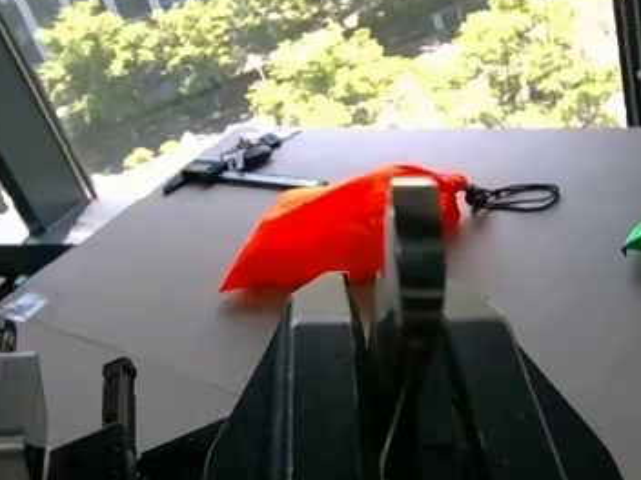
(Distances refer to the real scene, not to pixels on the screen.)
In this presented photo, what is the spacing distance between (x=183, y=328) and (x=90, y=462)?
0.347 meters

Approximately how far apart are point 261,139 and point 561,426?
82.6 centimetres

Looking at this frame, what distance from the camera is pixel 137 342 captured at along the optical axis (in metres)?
0.607

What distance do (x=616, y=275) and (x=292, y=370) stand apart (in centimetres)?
46.9

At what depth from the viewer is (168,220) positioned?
0.810 metres

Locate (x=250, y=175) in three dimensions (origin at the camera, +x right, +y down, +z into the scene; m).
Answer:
(-0.080, -0.073, 0.823)

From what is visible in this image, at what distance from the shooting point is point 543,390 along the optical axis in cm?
7.1

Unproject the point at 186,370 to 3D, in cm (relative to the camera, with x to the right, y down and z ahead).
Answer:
(-10.2, 10.0, 55.1)

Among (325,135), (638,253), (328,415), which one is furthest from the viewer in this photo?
(325,135)

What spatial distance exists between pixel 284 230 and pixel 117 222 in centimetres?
33.4

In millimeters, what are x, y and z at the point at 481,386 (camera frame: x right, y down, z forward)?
(15, 14, 69)

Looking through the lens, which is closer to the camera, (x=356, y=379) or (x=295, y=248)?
(x=356, y=379)

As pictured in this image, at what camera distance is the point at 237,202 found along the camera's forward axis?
2.597ft

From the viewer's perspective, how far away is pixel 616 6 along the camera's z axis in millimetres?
786

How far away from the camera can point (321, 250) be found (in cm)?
56.9

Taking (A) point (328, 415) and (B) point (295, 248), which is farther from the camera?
(B) point (295, 248)

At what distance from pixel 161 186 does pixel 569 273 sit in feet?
1.750

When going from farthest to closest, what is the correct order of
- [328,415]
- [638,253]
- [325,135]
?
[325,135]
[638,253]
[328,415]

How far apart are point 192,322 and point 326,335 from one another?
1.781 ft

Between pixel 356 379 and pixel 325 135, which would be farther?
pixel 325 135

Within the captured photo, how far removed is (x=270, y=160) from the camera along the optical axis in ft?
2.776

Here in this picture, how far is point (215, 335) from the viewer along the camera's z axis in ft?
1.902

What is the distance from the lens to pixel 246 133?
0.910m
